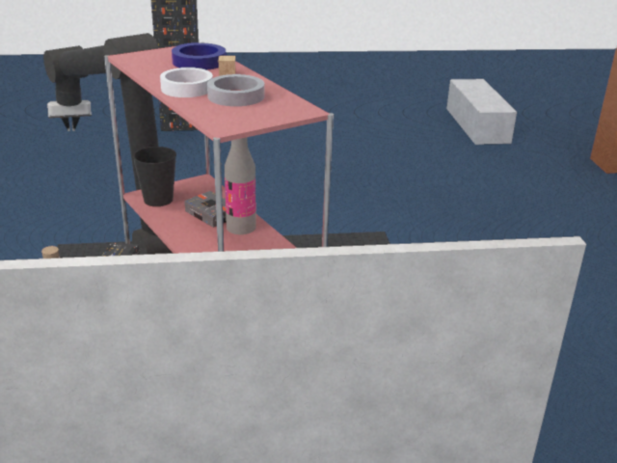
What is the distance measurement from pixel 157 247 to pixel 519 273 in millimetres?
1044

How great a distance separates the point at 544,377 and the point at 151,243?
3.389 ft

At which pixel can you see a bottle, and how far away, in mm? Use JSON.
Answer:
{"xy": [240, 188], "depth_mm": 1431}

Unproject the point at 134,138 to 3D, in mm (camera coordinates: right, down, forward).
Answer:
(-404, -216, 1709)

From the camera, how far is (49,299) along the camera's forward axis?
0.93 meters

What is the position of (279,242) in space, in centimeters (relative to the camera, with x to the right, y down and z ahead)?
(-5.8, 2.2, 146.0)

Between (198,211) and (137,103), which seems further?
(137,103)

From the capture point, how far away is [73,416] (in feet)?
3.38

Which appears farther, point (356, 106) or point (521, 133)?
point (356, 106)

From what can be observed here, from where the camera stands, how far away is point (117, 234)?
131.48 inches

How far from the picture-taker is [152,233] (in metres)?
1.81

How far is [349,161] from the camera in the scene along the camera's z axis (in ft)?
13.45

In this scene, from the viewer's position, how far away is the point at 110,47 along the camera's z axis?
162.3 centimetres

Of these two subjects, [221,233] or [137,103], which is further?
[137,103]

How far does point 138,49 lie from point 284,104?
1.735ft

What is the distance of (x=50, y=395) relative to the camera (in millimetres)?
1007

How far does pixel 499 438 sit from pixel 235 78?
75.0 cm

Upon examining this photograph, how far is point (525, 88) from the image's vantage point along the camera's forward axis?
17.323 ft
